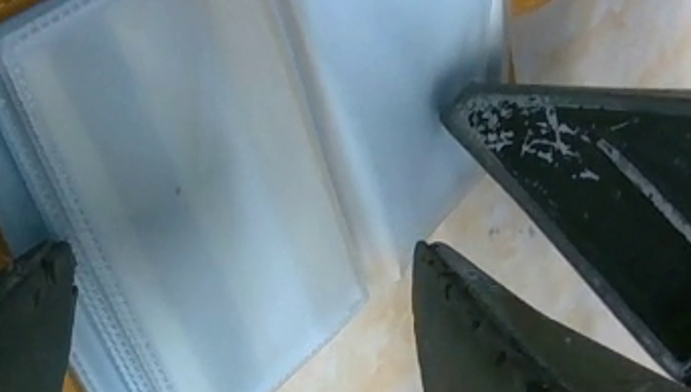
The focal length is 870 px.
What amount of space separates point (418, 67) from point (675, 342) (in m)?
0.084

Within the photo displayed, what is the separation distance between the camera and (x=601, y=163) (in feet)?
0.682

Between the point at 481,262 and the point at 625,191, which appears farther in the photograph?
the point at 481,262

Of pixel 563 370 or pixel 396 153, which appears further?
pixel 396 153

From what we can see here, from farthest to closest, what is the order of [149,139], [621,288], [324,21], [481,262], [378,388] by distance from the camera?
[481,262] → [378,388] → [621,288] → [324,21] → [149,139]

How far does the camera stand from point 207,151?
165mm

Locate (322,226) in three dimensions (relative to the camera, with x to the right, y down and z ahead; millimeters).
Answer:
(-6, 7, 194)

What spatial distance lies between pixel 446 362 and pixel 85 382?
2.75 inches

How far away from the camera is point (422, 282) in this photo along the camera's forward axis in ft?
0.478

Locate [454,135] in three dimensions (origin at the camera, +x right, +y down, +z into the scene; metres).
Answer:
(0.026, -0.015, 0.219)

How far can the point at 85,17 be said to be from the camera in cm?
14.0

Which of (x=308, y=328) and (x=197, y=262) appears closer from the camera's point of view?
(x=197, y=262)

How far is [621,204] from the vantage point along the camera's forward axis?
208 mm

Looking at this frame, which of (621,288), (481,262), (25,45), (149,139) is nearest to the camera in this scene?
(25,45)

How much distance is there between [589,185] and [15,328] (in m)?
0.141

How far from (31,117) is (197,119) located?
0.115ft

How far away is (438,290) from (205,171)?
0.184 ft

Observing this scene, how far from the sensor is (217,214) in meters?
0.170

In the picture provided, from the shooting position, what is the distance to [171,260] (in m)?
0.163

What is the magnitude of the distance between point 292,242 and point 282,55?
4.0 centimetres

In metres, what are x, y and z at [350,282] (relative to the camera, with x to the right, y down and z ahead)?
(0.000, 0.020, 0.204)

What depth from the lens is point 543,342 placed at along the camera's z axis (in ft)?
0.341

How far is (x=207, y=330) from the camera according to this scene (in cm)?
17.3
